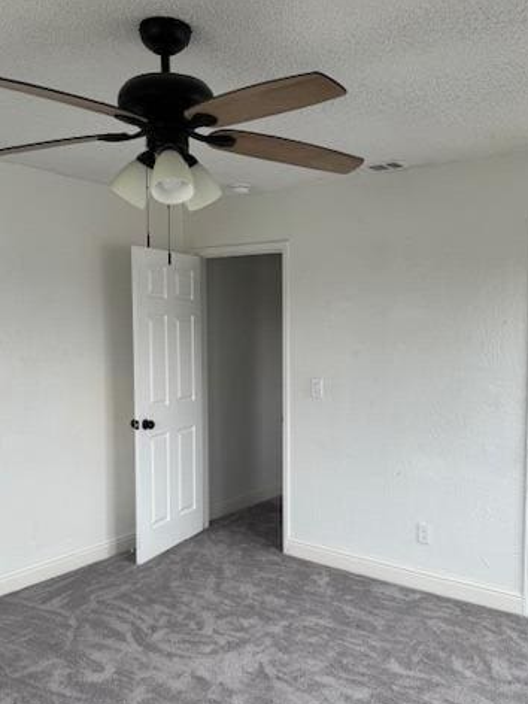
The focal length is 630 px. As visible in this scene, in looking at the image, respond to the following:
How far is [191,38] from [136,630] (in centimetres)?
264

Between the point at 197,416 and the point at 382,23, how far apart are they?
3.03 meters

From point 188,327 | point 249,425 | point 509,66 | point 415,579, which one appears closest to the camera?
point 509,66

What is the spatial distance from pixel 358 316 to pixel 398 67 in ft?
5.74

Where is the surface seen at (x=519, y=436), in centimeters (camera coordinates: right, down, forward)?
(134, 44, 330)

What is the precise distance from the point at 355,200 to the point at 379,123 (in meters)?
0.97

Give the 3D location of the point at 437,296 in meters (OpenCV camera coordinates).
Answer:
(0.97, -0.31, 3.54)

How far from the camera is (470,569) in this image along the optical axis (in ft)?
11.3

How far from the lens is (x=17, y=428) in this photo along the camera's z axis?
141 inches

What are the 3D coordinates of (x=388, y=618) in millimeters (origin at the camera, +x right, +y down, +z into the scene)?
(649, 1388, 3236)

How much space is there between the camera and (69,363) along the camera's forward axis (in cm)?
387

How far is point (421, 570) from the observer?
3610 mm

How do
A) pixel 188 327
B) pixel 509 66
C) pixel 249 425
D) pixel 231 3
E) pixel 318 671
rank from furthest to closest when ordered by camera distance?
pixel 249 425
pixel 188 327
pixel 318 671
pixel 509 66
pixel 231 3

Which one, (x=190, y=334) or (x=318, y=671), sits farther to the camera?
(x=190, y=334)

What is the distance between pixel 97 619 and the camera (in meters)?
3.19

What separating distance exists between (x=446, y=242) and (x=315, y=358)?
3.50ft

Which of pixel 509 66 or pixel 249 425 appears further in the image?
pixel 249 425

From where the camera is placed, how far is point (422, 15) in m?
1.91

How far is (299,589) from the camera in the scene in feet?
11.8

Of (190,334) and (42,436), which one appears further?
(190,334)

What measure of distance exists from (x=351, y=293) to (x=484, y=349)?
34.1 inches

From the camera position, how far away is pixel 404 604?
340 centimetres

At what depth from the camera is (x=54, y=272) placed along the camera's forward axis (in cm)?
377
